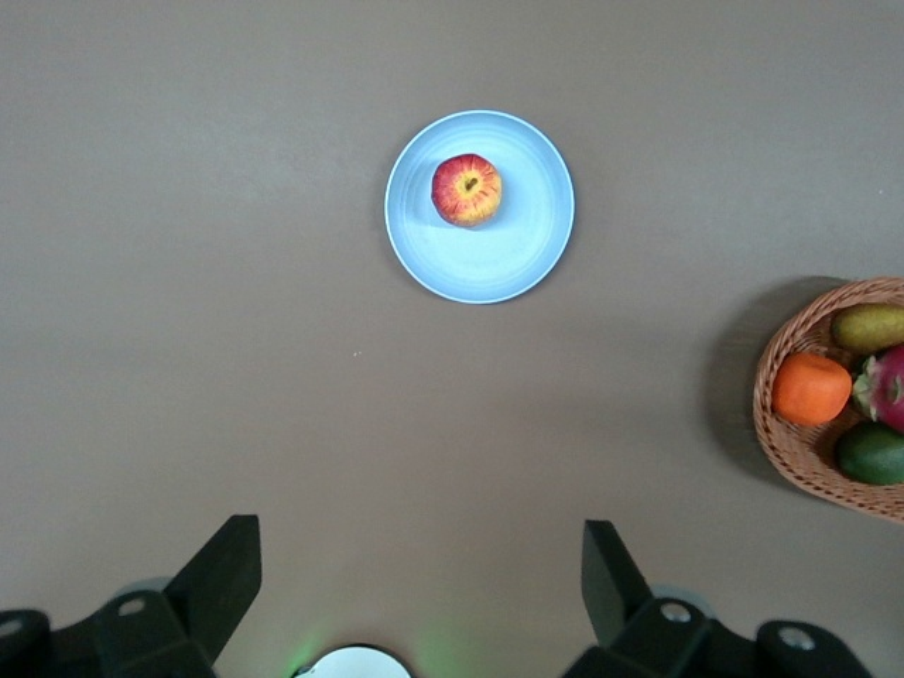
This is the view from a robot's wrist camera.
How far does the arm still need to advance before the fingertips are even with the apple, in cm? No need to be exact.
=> roughly 38 centimeters
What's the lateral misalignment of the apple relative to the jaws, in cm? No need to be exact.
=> right: 2 centimeters
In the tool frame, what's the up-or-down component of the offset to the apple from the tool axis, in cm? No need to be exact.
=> up: 18 centimeters
